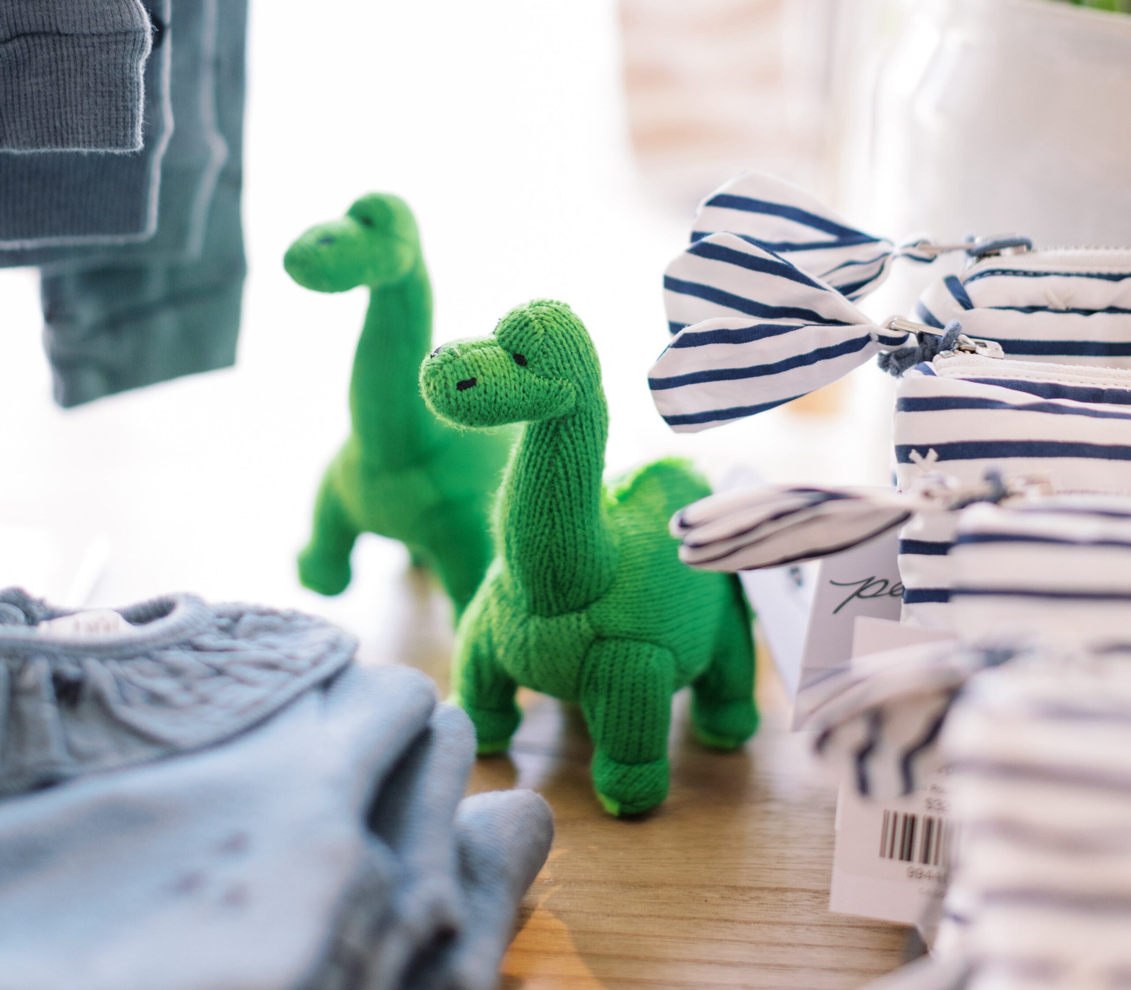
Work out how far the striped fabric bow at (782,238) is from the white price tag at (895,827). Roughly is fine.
189 mm

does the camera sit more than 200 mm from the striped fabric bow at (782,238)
yes

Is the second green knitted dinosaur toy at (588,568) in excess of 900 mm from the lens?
no

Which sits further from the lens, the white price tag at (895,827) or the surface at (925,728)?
the white price tag at (895,827)

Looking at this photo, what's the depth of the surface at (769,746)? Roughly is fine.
504 mm

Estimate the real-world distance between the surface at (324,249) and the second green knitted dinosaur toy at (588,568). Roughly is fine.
133 mm

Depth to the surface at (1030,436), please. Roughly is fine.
384 mm

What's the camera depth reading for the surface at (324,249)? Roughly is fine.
484 mm

